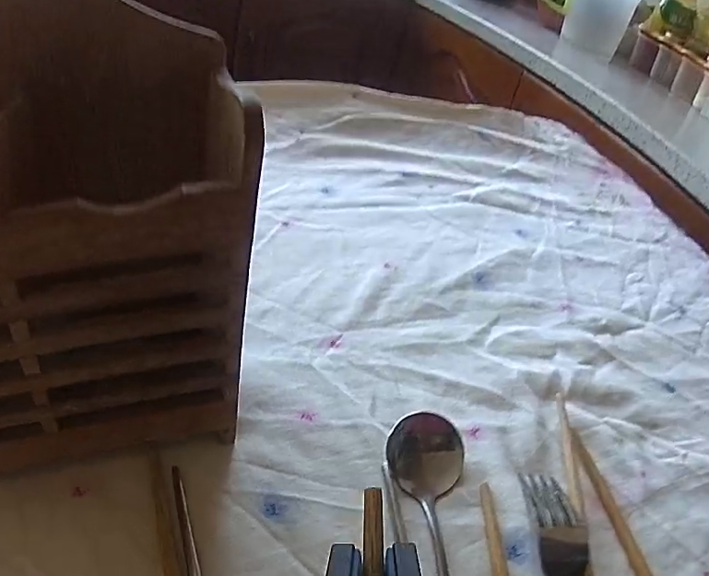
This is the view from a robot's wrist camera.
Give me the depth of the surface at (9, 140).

approx. 13.0 centimeters

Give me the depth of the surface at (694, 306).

approx. 38.5 centimeters

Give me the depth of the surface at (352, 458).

approx. 22.6 centimeters

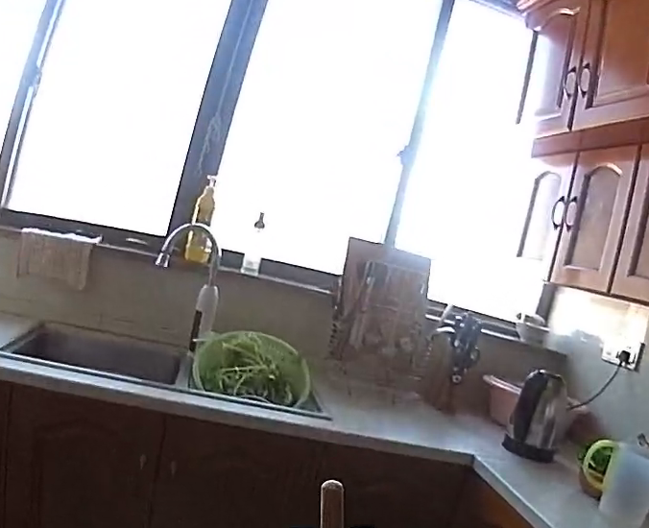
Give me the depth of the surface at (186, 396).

approx. 123.5 centimeters

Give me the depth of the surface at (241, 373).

approx. 145.2 centimeters

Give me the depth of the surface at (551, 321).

approx. 211.3 centimeters

